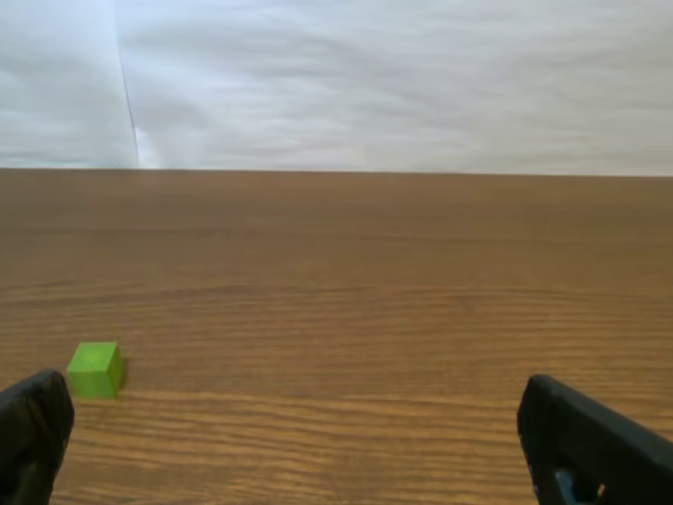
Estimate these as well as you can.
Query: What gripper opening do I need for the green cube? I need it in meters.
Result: 0.035
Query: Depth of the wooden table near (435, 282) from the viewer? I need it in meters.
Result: 0.414
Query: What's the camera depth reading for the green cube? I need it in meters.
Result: 0.294
